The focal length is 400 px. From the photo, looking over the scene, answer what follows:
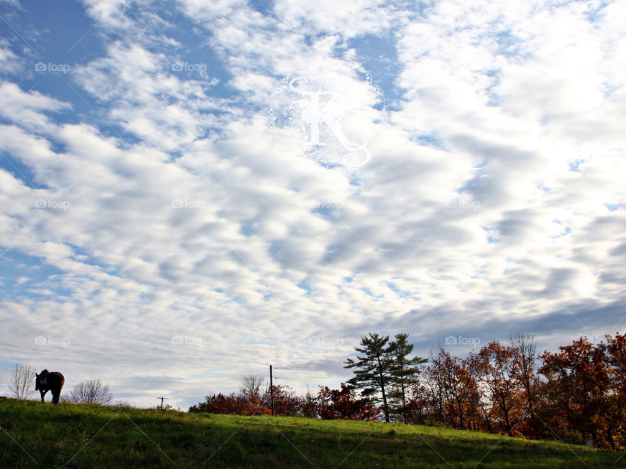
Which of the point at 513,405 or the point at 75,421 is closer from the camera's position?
the point at 75,421

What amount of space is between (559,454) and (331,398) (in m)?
57.3

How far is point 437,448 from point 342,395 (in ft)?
178

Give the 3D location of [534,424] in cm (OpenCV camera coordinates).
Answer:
(3213, 2759, 5724)

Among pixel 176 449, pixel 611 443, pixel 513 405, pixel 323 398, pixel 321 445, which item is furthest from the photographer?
pixel 323 398

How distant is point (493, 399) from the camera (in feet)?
217

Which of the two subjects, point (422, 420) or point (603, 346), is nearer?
point (603, 346)

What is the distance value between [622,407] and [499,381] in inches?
1095

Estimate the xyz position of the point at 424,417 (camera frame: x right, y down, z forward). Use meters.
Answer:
(19.34, 31.83, 68.47)

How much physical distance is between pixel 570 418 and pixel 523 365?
22898mm

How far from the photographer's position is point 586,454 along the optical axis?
23120 mm

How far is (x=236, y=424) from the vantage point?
21.6m

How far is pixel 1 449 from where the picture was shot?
12.1 m

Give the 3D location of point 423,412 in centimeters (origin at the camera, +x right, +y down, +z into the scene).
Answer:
(2028, 3289, 7266)

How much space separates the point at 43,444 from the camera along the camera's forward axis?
12.9 meters

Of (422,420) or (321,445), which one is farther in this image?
(422,420)

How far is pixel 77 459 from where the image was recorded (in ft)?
40.6

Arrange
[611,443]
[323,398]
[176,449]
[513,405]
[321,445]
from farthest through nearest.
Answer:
[323,398] → [513,405] → [611,443] → [321,445] → [176,449]

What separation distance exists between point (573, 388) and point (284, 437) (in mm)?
41708

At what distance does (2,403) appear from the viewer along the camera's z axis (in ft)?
56.2

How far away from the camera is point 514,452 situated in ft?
72.4

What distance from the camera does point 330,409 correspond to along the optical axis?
72522 mm

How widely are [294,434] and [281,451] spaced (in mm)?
3841
